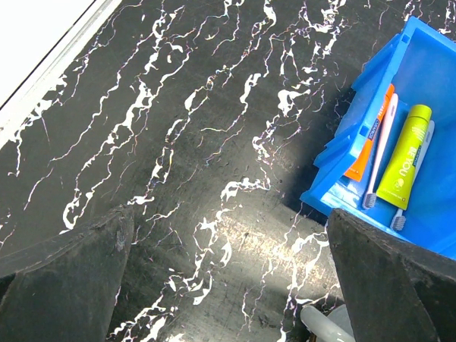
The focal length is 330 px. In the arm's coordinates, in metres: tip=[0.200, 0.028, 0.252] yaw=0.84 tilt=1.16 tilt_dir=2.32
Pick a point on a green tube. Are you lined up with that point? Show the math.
Green tube: at (395, 186)
Where the gripper would land, going straight down: (189, 247)
Offset right in the picture ~ 0.264 m
Offset up in the picture ~ 0.080 m
Picture right, in the arm's axes = (cos(yaw), sin(yaw)) = (cos(0.84), sin(0.84)) = (0.667, 0.745)
Picture up, in the arm's axes = (-sin(yaw), cos(yaw)) = (-0.745, 0.667)
Move = offset right * picture right + offset up * picture up = 0.264 * (0.667, 0.745) + 0.080 * (-0.745, 0.667) = (0.116, 0.250) m
New position = tip + move = (0.200, 0.028) + (0.116, 0.250) = (0.316, 0.278) m
Distance to move = sqrt(0.116**2 + 0.250**2) = 0.276 m
Lined up (within 0.02 m)? 0.276 >= 0.02, so no
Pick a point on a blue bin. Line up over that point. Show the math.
Blue bin: at (440, 77)
Where the gripper would land, going straight down: (189, 247)
Offset right in the picture ~ 0.305 m
Offset up in the picture ~ 0.212 m
Picture right, in the arm's axes = (cos(yaw), sin(yaw)) = (cos(0.84), sin(0.84)) = (0.667, 0.745)
Picture up, in the arm's axes = (-sin(yaw), cos(yaw)) = (-0.745, 0.667)
Move = offset right * picture right + offset up * picture up = 0.305 * (0.667, 0.745) + 0.212 * (-0.745, 0.667) = (0.045, 0.369) m
New position = tip + move = (0.200, 0.028) + (0.045, 0.369) = (0.245, 0.397) m
Distance to move = sqrt(0.045**2 + 0.369**2) = 0.372 m
Lined up before moving (within 0.02 m)? 0.372 >= 0.02, so no
